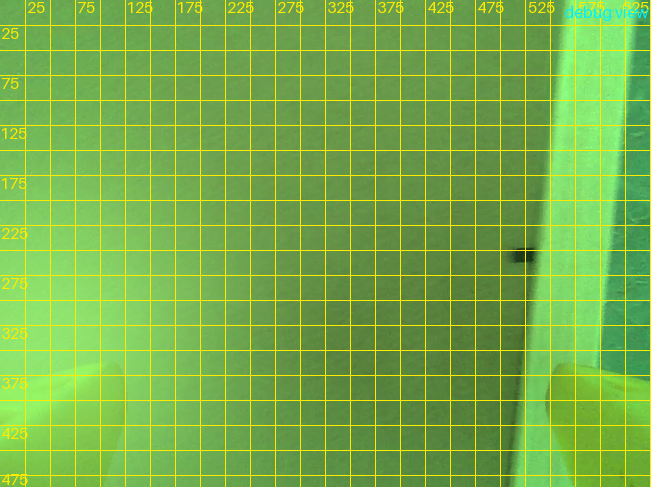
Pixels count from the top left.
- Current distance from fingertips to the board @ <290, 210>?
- 7.7 cm
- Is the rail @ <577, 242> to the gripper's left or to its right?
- Right
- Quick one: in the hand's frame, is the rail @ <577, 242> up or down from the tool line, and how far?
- Up 1.0 cm
